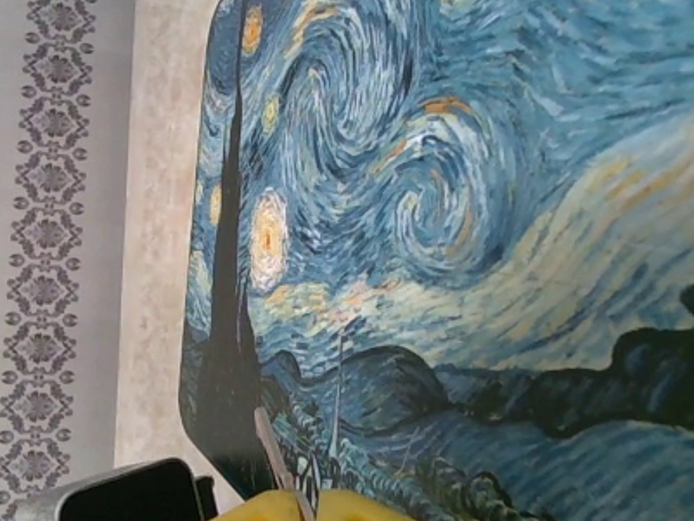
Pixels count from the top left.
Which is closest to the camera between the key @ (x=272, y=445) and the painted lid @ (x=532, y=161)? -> the painted lid
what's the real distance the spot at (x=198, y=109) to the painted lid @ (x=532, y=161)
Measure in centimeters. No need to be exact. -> about 42 centimeters
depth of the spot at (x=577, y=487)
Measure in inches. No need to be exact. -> about 3 inches
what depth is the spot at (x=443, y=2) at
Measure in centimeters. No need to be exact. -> about 10 centimeters
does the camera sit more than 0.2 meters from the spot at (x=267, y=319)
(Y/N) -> N
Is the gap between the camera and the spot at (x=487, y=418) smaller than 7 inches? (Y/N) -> Y
